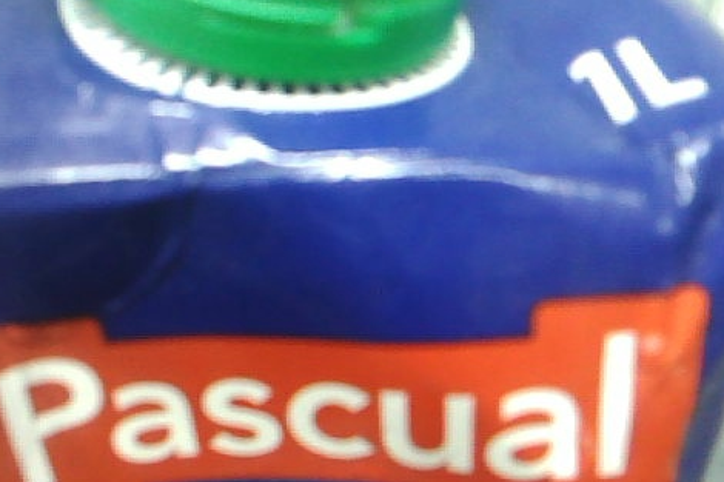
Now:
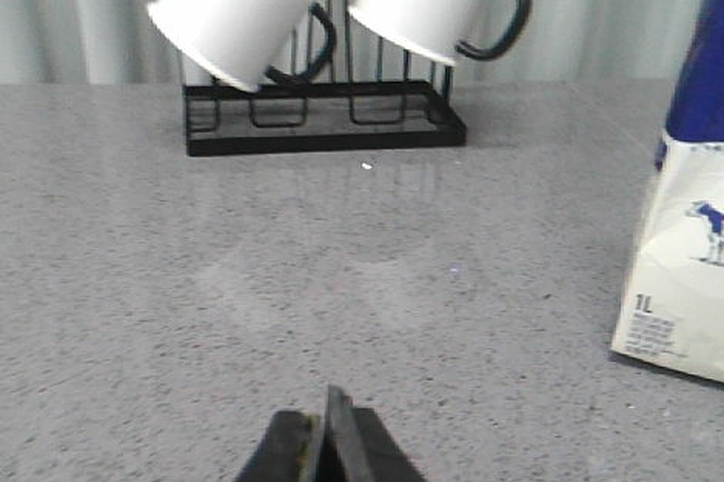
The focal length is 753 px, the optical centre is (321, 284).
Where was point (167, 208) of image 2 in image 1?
out of view
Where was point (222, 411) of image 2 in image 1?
out of view
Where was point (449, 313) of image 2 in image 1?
out of view
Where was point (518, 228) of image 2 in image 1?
out of view
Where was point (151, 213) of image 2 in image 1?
out of view
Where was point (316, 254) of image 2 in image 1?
out of view
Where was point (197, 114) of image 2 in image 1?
out of view
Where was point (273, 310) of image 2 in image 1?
out of view
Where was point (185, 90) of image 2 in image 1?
out of view
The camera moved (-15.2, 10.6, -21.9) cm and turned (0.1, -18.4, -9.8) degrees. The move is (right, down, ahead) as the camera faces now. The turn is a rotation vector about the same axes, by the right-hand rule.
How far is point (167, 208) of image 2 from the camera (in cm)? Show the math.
In image 1: out of view, so can't triangulate
Estimated depth ≈ 51.2 cm
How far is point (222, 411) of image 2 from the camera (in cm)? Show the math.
In image 1: out of view, so can't triangulate
Estimated depth ≈ 34.2 cm
